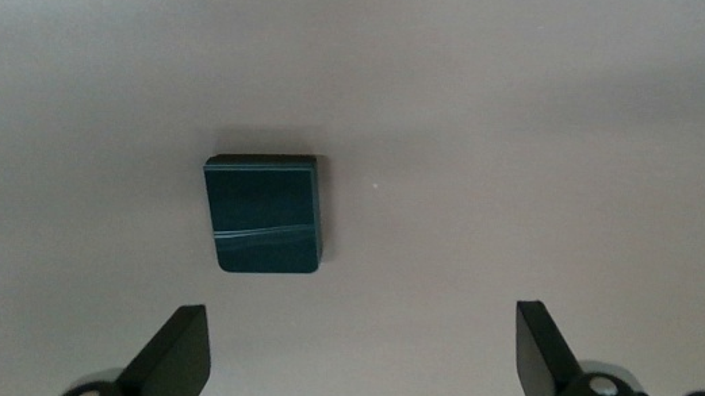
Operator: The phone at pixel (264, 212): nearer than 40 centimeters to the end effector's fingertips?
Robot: yes
